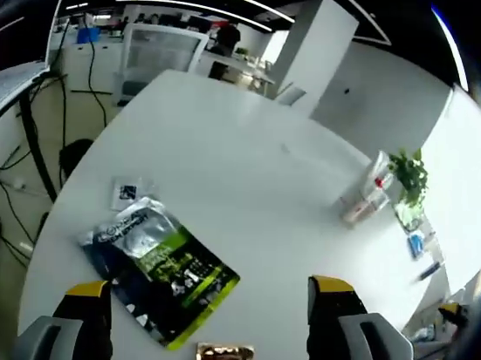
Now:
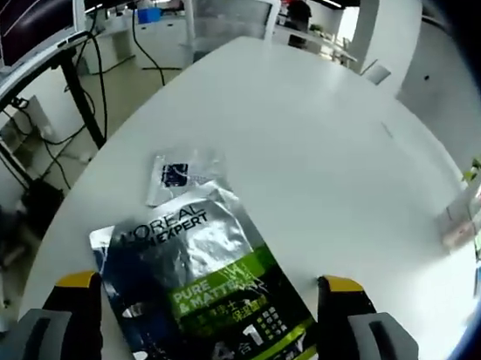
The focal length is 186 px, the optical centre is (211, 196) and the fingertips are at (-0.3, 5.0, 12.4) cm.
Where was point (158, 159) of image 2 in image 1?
[116, 181]
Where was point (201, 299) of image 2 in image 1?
[156, 259]
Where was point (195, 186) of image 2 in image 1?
[138, 200]
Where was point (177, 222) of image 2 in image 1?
[131, 222]
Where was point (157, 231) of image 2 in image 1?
[121, 228]
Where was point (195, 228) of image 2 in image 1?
[142, 223]
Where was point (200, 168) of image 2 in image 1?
[143, 190]
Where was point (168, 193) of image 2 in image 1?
[124, 204]
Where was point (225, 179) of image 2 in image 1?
[155, 194]
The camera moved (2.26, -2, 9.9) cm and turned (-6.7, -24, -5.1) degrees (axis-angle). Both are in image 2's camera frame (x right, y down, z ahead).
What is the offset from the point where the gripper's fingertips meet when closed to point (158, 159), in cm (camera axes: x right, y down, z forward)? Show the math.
Match in image 1: (116, 181)
Lens distortion: too large to triangulate
Estimated depth ≈ 17.1 cm
Right of the camera ≈ -5.1 cm
Down from the camera ≈ -3.6 cm
Offset = (right, down, depth) - fingertips = (-5.1, -3.6, 17.1) - (-0.3, 5.0, 12.4) = (-4.8, -8.6, 4.7) cm
If I closed now, would that point be between the fingertips? no
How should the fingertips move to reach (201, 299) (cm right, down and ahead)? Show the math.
Match in image 1: (156, 259)
Lens distortion: large, but it mostly cancels out here
Corrected for the turn = (156, 259) rotated by (6.7, 24, 5.1) degrees = (232, 232)
Disparity in y = 232 - 299 = -67 px
Pixels from centre = 232 - 196 = 36 px
Depth = (focal length * move down - pixels from centre * move ahead) / disparity = (186 * (-2) - 36 * 9.9) / (-67) = (-372 - 356.4) / (-67) = -728.4 / (-67) = 10.9 cm
Right of the camera ≈ -0.6 cm
Down from the camera ≈ 6.8 cm
Offset = (right, down, depth) - fingertips = (-0.6, 6.8, 10.9) - (-0.3, 5.0, 12.4) = (-0.3, 1.8, -1.5) cm
If I closed now, would that point be between the fingertips? maybe
